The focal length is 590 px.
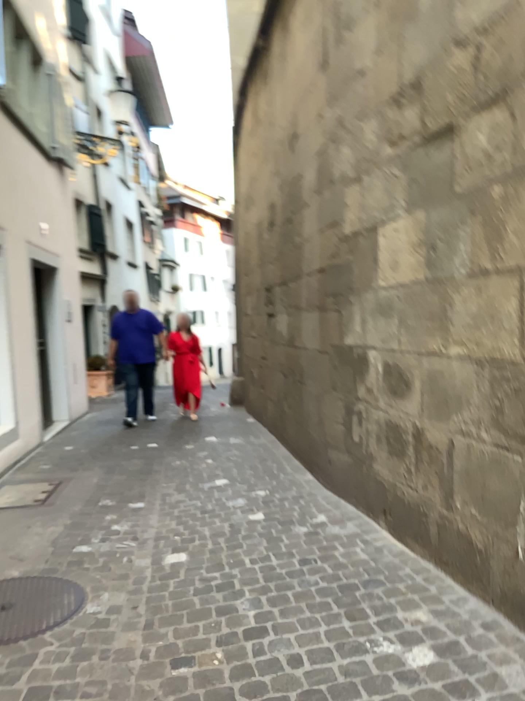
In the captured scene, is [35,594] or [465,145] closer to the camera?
[465,145]

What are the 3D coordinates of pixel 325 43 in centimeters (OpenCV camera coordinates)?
(44, -205, 404)

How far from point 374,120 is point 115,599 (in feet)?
9.56

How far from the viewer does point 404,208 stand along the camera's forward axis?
312 cm

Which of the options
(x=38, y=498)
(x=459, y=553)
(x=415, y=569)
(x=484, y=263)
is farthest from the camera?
(x=38, y=498)

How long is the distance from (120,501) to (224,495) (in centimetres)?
75

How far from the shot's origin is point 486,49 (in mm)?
2363

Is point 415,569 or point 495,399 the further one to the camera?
point 415,569

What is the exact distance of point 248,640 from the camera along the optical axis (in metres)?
2.30

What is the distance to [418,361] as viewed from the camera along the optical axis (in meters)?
2.96

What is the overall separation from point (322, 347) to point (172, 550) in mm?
1752

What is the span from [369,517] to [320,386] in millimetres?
1112

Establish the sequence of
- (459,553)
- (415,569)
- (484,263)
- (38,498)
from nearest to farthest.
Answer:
1. (484,263)
2. (459,553)
3. (415,569)
4. (38,498)

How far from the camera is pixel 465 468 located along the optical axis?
102 inches

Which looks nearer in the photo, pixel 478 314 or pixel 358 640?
pixel 358 640

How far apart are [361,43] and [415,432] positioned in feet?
7.49

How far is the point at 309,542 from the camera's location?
10.6 ft

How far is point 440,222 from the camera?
281 centimetres

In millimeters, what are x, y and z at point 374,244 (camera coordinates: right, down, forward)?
(662, -579, 3449)

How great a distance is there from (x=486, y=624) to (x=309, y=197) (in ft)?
10.3

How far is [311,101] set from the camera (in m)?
4.38

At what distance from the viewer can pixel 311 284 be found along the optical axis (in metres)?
4.47

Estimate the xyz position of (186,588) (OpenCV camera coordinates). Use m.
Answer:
(-0.36, 1.16, 2.79)
